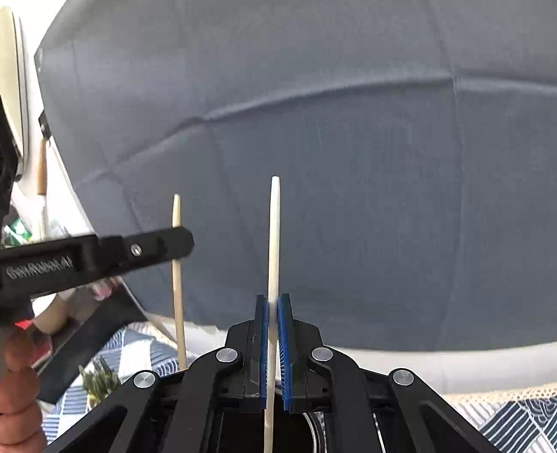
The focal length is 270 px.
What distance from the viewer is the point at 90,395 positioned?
239 millimetres

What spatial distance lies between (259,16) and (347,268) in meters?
0.240

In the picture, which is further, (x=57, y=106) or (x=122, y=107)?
(x=57, y=106)

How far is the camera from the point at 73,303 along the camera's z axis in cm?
47.8

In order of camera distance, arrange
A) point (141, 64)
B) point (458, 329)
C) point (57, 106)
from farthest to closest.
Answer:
point (57, 106) > point (458, 329) > point (141, 64)

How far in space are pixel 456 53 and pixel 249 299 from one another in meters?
0.346

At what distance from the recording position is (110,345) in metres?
0.431

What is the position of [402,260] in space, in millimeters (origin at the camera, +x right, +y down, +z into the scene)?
(115, 30, 223)

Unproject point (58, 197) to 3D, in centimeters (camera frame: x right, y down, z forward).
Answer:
(-50.3, -7.3, 45.3)

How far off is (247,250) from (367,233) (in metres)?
0.133

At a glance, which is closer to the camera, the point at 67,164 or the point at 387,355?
the point at 387,355

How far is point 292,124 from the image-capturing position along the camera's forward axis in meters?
0.199

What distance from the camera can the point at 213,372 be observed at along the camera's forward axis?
2.64 inches

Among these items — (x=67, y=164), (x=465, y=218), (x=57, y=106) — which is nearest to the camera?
(x=465, y=218)

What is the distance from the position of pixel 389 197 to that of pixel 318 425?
173mm

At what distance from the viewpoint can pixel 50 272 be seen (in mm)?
63

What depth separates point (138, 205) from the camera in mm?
330

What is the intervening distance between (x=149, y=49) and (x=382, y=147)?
0.242 meters

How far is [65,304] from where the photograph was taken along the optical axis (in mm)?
432

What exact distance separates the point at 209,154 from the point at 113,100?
0.159 m

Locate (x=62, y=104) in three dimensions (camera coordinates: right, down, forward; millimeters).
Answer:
(-354, -209, 294)

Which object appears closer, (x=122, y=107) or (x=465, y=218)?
(x=465, y=218)

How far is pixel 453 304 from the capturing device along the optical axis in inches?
8.82
